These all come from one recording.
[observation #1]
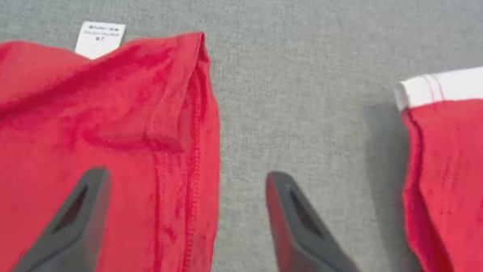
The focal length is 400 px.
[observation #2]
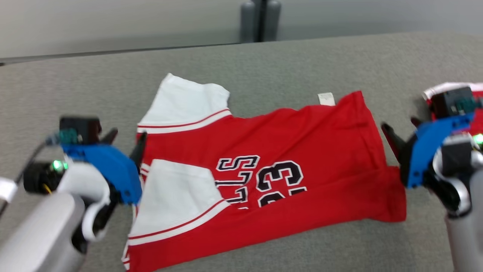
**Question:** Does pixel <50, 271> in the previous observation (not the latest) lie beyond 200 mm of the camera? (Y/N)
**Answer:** N

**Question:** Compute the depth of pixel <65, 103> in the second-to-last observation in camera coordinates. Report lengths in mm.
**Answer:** around 198 mm

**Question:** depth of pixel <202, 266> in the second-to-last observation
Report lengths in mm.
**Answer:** around 185 mm

